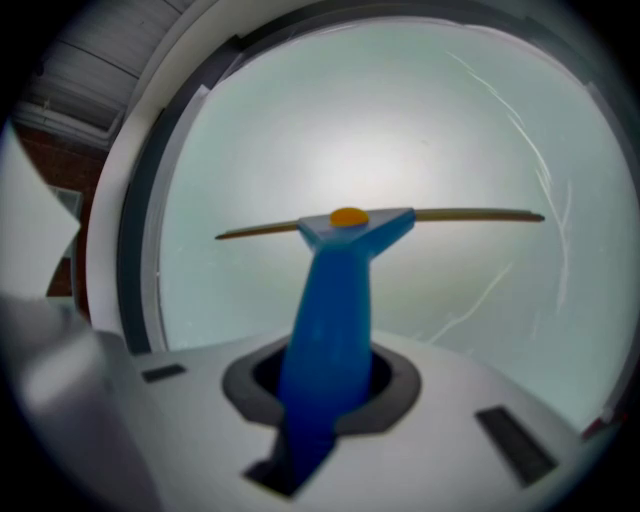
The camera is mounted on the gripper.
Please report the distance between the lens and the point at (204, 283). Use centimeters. 20.6cm
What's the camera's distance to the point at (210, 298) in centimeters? 20.0cm
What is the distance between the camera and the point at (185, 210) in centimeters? 25.0cm
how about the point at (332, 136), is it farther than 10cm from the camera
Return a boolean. true
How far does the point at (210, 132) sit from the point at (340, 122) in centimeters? 34.0cm
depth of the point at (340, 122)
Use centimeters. 16.2cm
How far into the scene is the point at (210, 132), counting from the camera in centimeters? 26.0cm
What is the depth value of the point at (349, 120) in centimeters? 15.9cm
